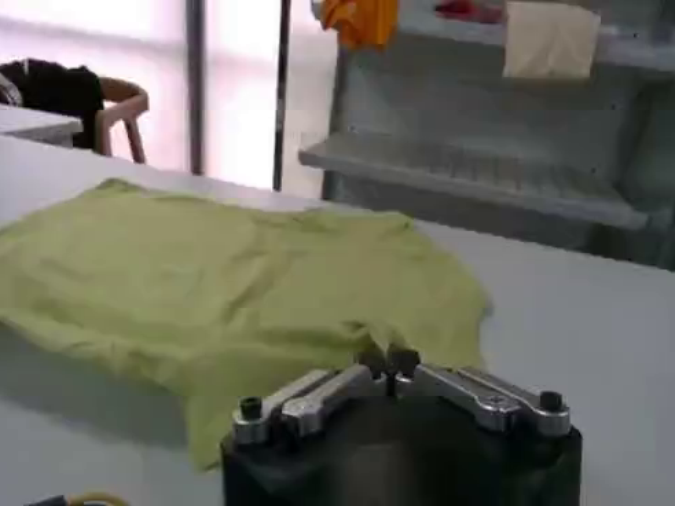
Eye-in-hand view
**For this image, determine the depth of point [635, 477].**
0.3 meters

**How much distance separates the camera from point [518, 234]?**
1.5 meters

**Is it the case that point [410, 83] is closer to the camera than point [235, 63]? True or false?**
true

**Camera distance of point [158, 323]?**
0.4 meters

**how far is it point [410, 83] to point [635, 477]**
1.4 meters

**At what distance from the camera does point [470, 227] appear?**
1.5 meters

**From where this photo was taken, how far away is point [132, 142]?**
1.7 meters

